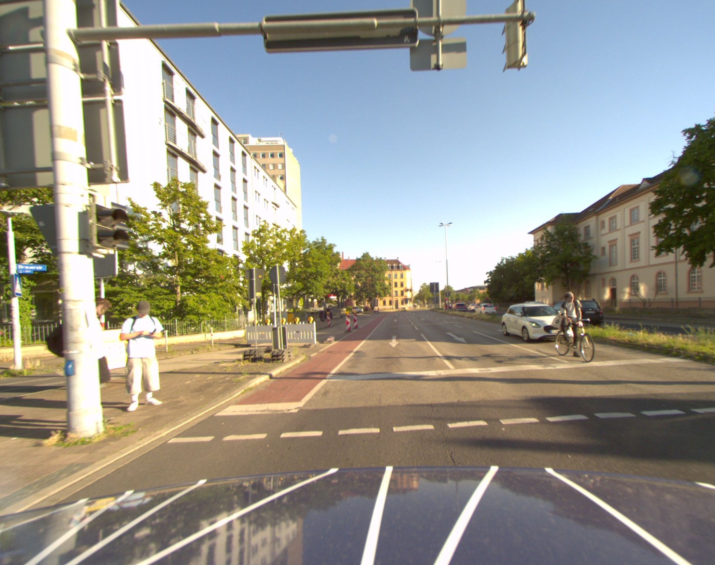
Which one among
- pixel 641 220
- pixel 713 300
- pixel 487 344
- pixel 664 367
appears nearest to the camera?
pixel 664 367

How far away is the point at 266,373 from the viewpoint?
8.43 metres

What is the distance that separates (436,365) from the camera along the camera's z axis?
8241 millimetres

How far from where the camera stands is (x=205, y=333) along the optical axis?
18.4 m

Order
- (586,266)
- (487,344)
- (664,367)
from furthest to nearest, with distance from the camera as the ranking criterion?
(586,266)
(487,344)
(664,367)

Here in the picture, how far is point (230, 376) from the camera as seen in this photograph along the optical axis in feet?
27.3

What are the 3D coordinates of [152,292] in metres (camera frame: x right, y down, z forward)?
(-10.04, 0.59, 16.62)

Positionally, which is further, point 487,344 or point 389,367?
point 487,344

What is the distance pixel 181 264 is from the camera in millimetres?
18150

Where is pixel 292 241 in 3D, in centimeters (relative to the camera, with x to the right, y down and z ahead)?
(-614, -388, 3199)

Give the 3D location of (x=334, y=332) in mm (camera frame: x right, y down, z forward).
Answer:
(-1568, 3775, 23104)

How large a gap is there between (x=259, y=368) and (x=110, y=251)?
18.8ft

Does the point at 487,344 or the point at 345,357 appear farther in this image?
the point at 487,344

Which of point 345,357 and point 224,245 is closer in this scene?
point 345,357

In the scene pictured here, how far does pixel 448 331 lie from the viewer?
17.9 metres

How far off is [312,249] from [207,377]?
2426cm

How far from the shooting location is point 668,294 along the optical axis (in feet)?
90.0

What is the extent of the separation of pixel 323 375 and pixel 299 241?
24.3 metres

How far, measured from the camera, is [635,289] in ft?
105

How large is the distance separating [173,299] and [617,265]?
1760 inches

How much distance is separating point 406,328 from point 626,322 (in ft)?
48.0

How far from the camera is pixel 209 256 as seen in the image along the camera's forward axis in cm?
1738

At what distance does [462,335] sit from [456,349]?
5.03 meters
